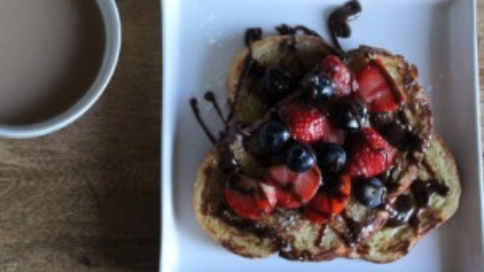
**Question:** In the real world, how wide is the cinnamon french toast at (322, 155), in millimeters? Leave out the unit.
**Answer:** 126

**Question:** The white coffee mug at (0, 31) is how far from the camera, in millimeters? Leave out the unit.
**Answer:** 688

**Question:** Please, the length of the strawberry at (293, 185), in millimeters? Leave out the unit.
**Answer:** 27

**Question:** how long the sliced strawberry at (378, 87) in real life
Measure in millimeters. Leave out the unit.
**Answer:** 28

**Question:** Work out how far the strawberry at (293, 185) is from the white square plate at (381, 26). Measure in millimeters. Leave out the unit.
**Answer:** 114

